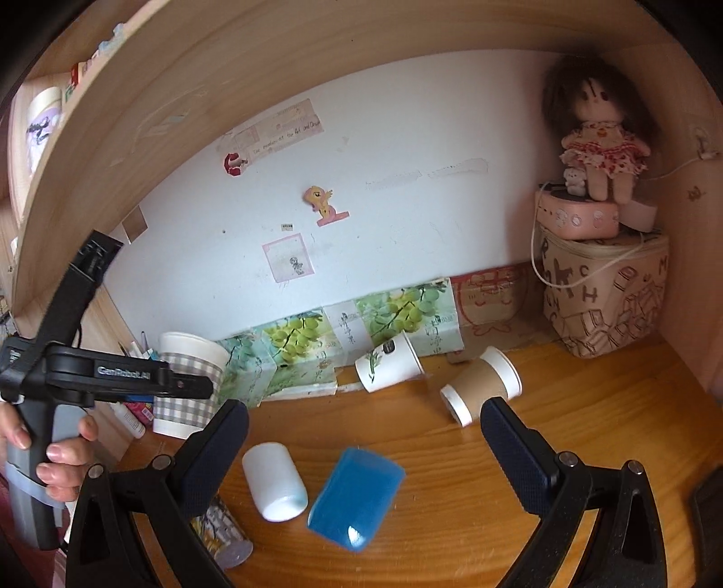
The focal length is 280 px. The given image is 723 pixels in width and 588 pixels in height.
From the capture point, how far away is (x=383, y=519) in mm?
240

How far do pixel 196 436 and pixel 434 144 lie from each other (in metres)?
0.393

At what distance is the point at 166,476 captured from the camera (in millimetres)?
55

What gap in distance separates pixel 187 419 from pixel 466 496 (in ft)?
0.882

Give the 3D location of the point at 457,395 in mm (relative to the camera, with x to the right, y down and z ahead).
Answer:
(102, 83, 290)

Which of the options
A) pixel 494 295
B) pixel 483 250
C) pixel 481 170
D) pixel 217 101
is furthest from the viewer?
pixel 494 295

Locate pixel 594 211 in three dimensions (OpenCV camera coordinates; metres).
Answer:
(0.275, -0.131, 0.231)

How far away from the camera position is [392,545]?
0.691ft

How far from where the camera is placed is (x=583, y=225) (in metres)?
0.242

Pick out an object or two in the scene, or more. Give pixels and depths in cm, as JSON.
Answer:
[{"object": "brown-sleeved cup", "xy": [481, 385], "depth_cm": 28.7}, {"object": "white leaf-print cup", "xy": [387, 368], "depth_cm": 37.7}, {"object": "patterned can", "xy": [223, 538], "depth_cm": 20.1}, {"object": "blue cup", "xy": [355, 500], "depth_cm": 22.2}]

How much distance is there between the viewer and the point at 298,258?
42.5 cm

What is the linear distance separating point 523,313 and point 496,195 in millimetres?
208

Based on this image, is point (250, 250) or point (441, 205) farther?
point (250, 250)

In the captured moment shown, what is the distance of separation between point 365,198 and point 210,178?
256 millimetres

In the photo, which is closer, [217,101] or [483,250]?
[217,101]

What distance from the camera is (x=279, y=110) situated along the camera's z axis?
0.977ft

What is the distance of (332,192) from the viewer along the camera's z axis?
0.364 m

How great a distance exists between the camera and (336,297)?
45.6 centimetres
